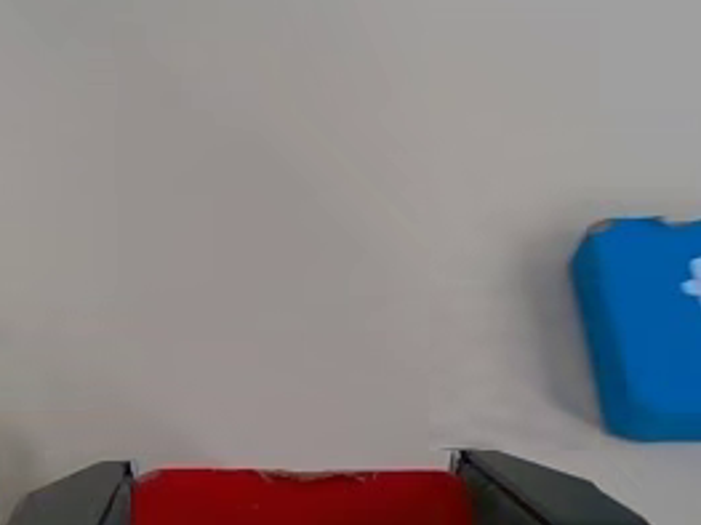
Which is nearer in depth, the spot at (459,515) or the spot at (553,307)? Reply in plain English.
Answer: Looks like the spot at (459,515).
How far from the camera would you say the spot at (574,403) is? Round it. Reply in plain English.
Answer: Looks like 15 centimetres.
The spot at (115,465) and the spot at (465,377): which is further from the camera? Reply in plain English.
Answer: Farther: the spot at (465,377)
Looking at this photo, what's the depth of the spot at (177,494)? Round it. Reply in plain English.
Answer: Its depth is about 9 centimetres.
What's the as-the-crow-flies distance from the spot at (115,465) to the spot at (419,505)? Round it. Reply in plain English.
Answer: About 3 centimetres, straight-line.
